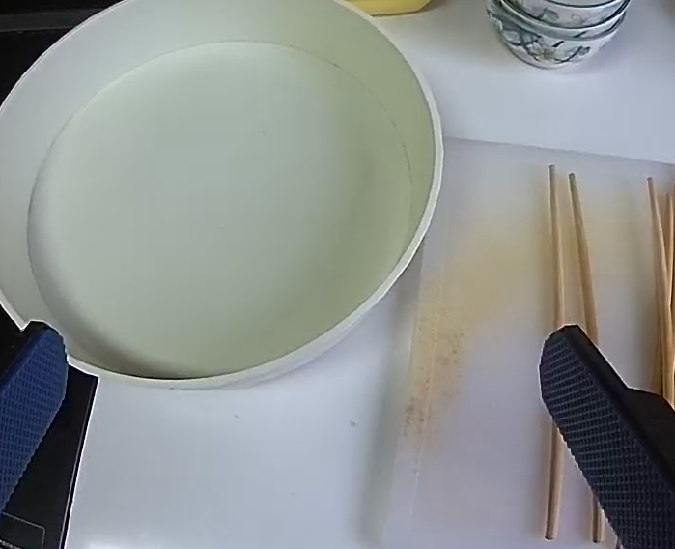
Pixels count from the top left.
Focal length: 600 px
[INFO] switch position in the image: Switch not found.
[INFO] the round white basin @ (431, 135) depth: 32.8cm.
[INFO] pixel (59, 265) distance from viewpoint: 35.8cm.
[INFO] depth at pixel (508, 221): 37.4cm.
